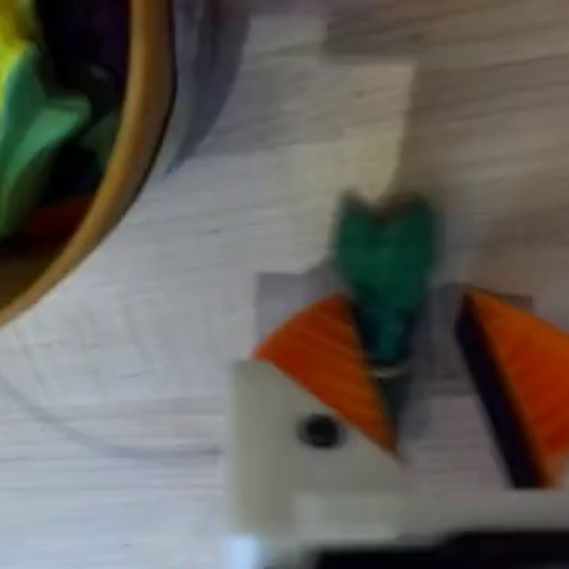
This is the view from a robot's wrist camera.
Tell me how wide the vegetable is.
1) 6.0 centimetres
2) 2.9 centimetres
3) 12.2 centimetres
2
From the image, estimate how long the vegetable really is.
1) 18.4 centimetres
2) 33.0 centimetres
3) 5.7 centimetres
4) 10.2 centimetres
3
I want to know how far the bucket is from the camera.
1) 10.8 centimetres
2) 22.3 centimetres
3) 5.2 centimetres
1
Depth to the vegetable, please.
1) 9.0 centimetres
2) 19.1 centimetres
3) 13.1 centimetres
2
